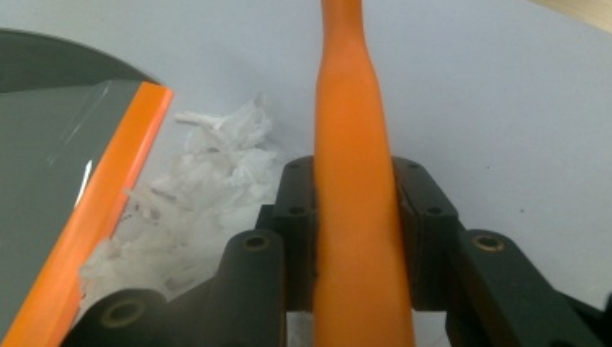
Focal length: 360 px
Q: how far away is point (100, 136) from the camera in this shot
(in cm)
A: 18.8 cm
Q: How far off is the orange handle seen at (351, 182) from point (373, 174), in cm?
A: 0.7 cm
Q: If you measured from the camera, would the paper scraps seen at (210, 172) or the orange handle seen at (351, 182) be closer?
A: the orange handle
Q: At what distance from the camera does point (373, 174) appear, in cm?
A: 9.4 cm
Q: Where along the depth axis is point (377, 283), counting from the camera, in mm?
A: 78 mm
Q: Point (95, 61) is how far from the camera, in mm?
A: 216 mm
